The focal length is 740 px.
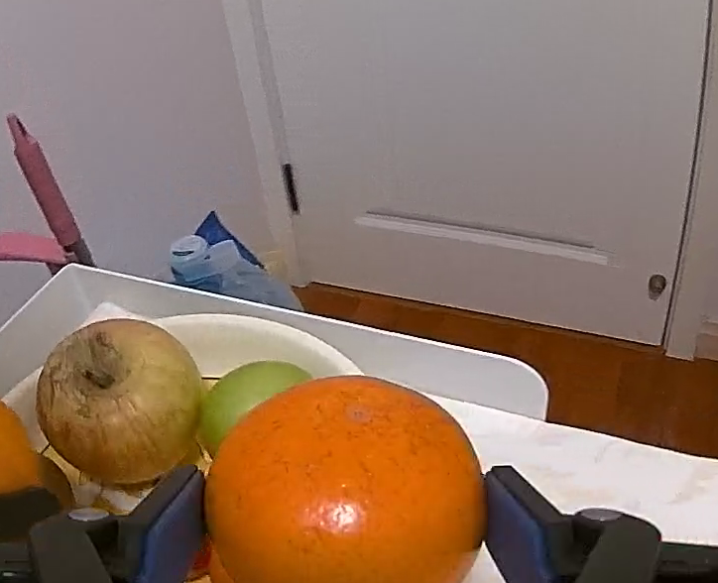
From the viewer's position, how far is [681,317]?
1.277 meters

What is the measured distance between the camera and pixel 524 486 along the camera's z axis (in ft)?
0.400

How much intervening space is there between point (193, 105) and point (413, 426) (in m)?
1.182

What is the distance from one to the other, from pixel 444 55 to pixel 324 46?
0.705ft

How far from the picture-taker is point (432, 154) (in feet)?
4.216

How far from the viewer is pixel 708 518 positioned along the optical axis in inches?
10.70

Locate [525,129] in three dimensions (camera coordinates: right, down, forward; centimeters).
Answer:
(27.3, -26.7, 117.7)

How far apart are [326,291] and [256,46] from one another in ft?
1.842

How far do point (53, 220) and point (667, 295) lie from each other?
3.551ft

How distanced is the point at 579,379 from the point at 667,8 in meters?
0.693

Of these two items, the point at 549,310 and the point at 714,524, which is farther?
the point at 549,310

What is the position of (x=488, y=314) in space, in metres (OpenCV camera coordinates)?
(0.261, 0.046, 1.477)

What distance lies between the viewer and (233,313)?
35.7 centimetres

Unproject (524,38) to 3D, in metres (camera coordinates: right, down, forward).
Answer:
(0.255, -0.391, 1.076)

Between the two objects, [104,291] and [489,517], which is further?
[104,291]

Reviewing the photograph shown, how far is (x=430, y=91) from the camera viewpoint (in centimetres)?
120.2

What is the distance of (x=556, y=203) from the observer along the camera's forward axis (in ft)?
4.086

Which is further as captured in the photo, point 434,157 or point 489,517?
point 434,157

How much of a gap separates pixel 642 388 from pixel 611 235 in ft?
0.968

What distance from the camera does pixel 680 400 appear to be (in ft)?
4.151

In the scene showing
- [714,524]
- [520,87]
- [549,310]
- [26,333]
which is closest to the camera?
[714,524]

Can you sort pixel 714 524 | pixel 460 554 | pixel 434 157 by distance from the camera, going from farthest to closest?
pixel 434 157 → pixel 714 524 → pixel 460 554

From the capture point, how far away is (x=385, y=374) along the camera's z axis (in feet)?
1.107
